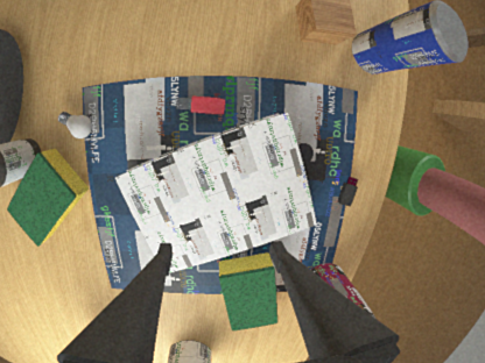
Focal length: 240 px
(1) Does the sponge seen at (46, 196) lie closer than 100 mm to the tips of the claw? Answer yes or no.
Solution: no
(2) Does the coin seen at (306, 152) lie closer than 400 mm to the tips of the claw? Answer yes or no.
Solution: yes
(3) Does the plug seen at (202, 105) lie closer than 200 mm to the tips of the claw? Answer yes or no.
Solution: yes
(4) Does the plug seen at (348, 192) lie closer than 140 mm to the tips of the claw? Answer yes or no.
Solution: no
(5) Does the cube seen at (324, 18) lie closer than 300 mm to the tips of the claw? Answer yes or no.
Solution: yes
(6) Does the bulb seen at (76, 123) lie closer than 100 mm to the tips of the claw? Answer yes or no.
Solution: no
